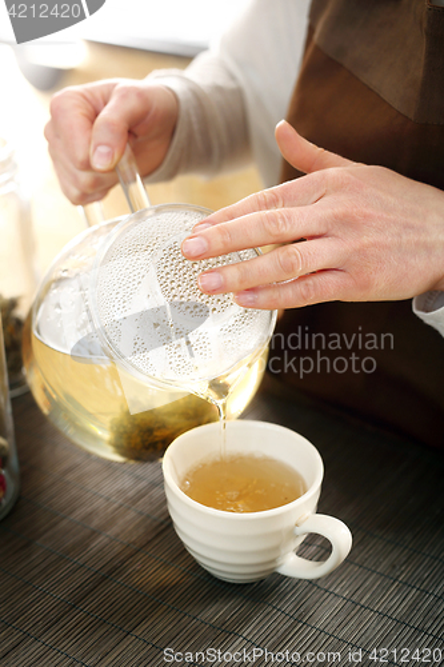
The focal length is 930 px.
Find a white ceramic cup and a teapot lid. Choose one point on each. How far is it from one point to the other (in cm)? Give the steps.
White ceramic cup: pixel (252, 530), depth ≈ 47.3 cm
Teapot lid: pixel (170, 303), depth ≈ 47.6 cm
Difference in the image plane ≈ 12.3 cm
Depth difference = 47.6 − 47.3 = 0.3 cm
Distance = √(difference in the image plane² + depth difference²) = √(12.3² + 0.3²) = 12.3 cm
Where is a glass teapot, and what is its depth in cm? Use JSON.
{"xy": [111, 375], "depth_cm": 50.9}
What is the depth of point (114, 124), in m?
0.602
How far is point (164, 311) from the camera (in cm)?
47.6
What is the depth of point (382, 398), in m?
0.634
